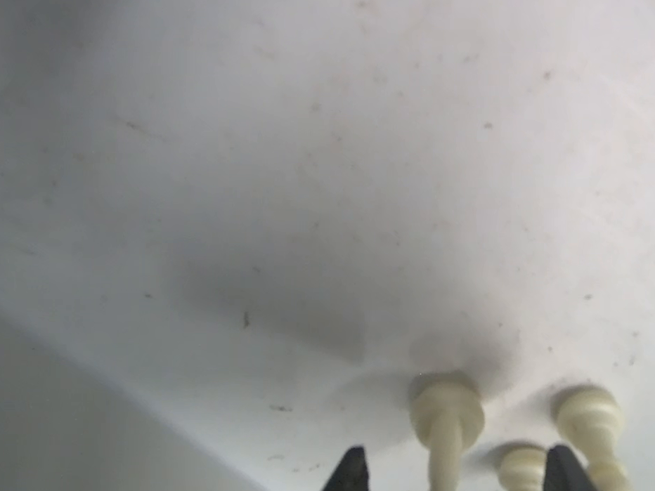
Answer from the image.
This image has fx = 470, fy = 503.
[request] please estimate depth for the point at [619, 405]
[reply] About 10.3 centimetres.
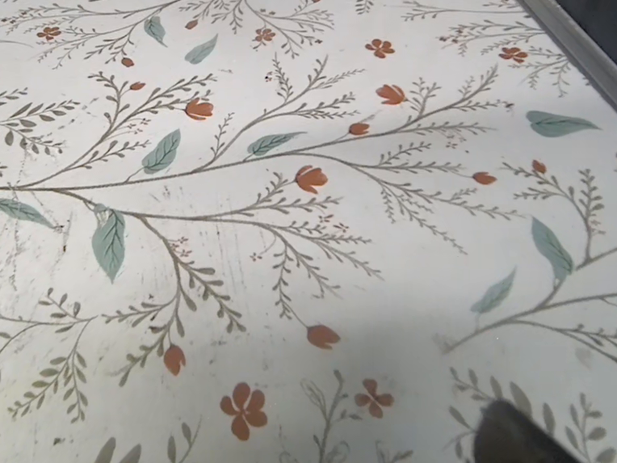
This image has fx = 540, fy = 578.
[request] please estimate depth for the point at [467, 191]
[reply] About 27.0 centimetres.
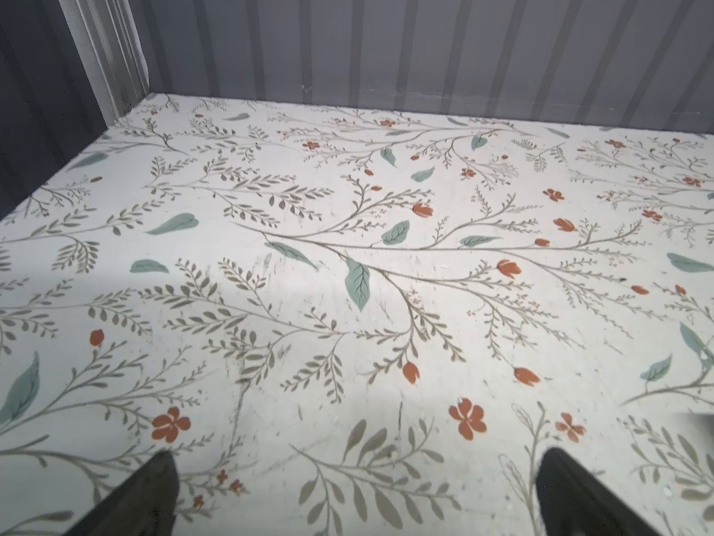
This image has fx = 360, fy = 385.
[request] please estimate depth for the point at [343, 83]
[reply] About 43.3 centimetres.
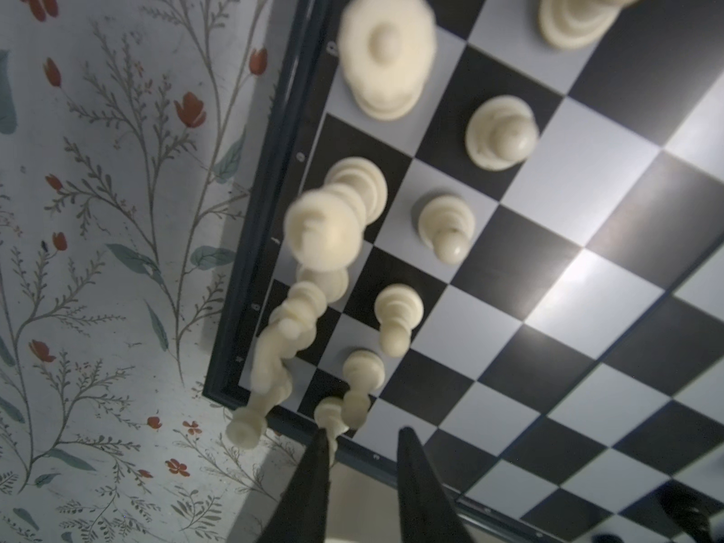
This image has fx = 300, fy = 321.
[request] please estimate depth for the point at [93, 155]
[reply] About 12.5 centimetres.
